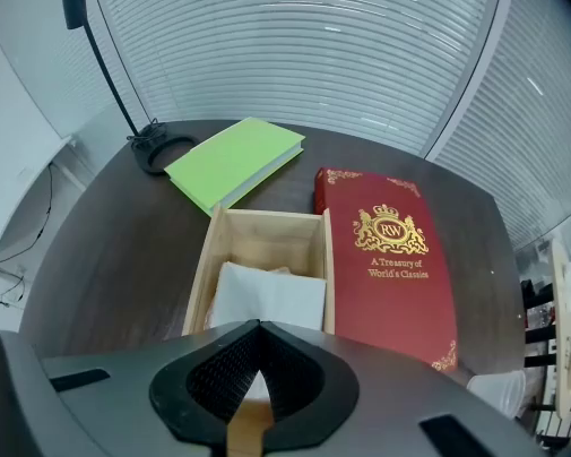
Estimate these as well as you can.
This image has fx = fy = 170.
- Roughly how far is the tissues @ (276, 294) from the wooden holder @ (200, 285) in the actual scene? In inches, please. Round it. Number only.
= 2
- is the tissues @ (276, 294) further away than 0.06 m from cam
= yes
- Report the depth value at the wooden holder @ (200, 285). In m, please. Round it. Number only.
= 0.12
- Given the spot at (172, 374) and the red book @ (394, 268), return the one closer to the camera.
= spot at (172, 374)
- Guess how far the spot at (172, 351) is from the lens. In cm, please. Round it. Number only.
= 6
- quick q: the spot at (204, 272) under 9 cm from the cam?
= no
